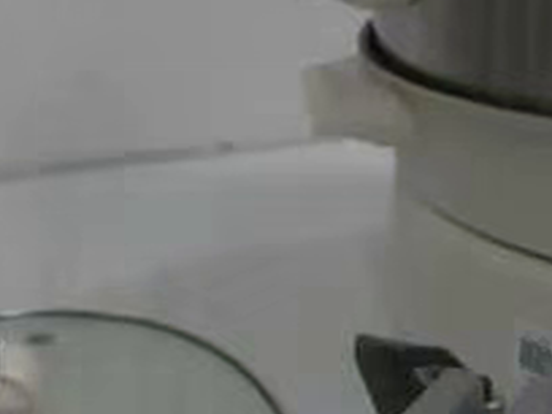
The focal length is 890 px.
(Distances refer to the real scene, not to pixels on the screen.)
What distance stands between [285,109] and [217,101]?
54 mm

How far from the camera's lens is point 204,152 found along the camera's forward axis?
71.6 cm

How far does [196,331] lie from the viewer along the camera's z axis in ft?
1.57

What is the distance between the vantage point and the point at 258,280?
1.720 feet

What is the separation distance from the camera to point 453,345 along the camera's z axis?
0.38 m

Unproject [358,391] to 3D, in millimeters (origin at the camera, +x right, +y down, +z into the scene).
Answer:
(36, 84, 428)

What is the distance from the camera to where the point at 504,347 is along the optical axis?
35.8cm

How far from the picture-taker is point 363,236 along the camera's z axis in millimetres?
567

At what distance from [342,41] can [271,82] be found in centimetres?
6.2

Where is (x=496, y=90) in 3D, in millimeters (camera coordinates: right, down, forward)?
(74, -41, 321)

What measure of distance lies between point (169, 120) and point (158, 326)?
0.27m

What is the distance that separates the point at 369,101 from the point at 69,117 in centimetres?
37.5

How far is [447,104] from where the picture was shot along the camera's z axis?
1.100ft

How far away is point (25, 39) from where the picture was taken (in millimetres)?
661

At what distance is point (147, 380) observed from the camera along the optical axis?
1.419ft

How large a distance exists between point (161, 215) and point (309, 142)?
0.16m

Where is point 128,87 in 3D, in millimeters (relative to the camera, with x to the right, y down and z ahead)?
(-117, -94, 688)
